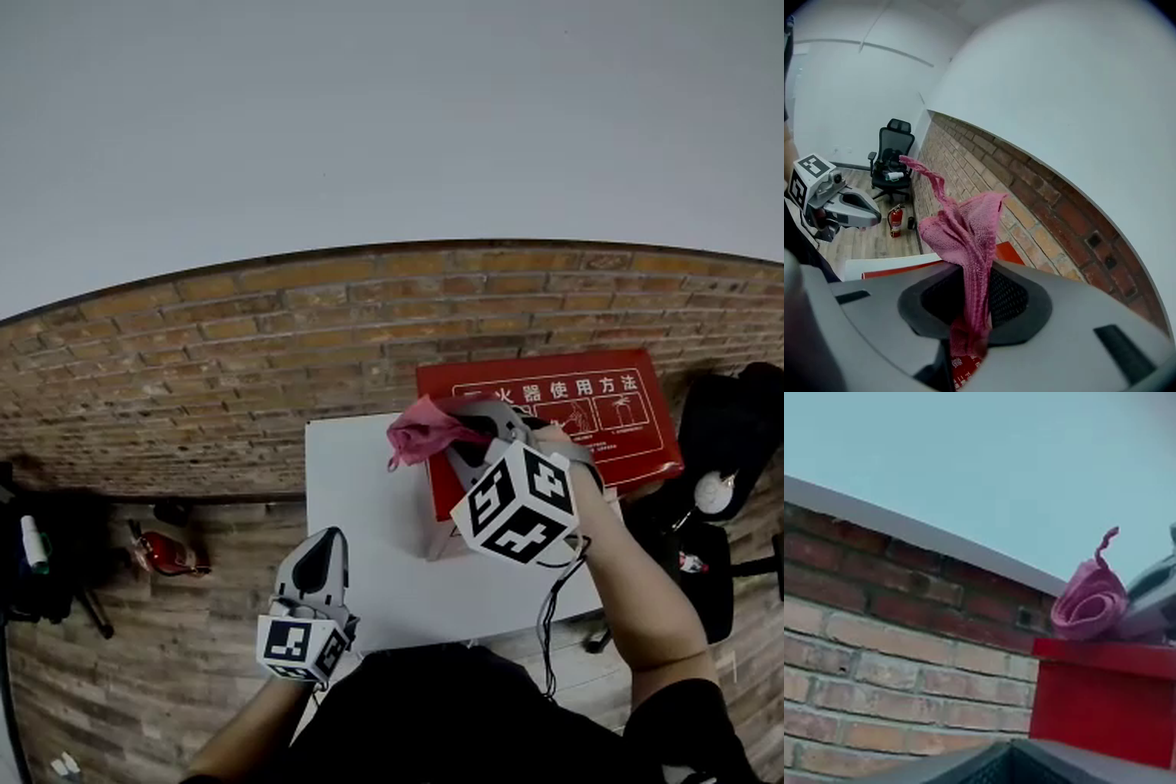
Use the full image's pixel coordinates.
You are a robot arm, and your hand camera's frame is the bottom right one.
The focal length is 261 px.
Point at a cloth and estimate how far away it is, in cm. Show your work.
Pixel: (1086, 600)
Edge pixels: (1075, 575), (1125, 608)
Size in pixels = √((1125 - 1075)² + (608 - 575)²) = 60 px
Actual size ≈ 5.6 cm
Depth = focal length × actual size / size in pixels = 261 × 5.6 / 60 = 24.4 cm
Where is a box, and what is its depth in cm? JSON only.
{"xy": [1140, 706], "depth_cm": 19.7}
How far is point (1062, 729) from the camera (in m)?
0.266
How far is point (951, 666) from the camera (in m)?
0.496
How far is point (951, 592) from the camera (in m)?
0.516
